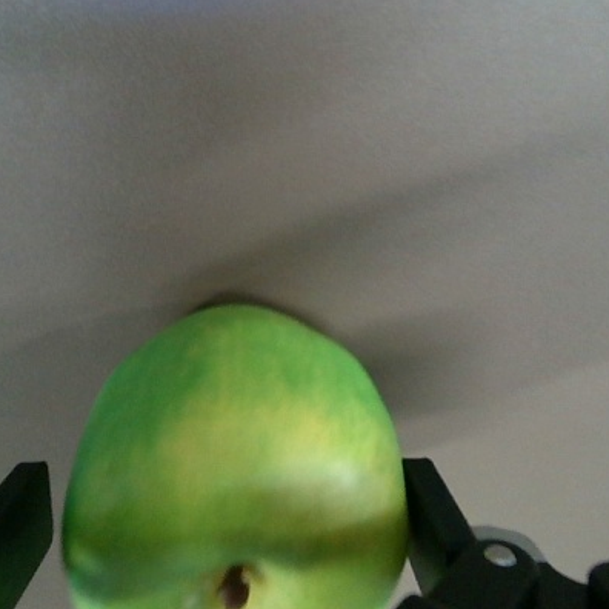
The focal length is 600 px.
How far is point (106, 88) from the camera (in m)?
0.13
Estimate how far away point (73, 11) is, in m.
0.13
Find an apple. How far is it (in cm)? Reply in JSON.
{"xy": [236, 494], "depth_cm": 11.4}
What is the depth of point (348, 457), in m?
0.12
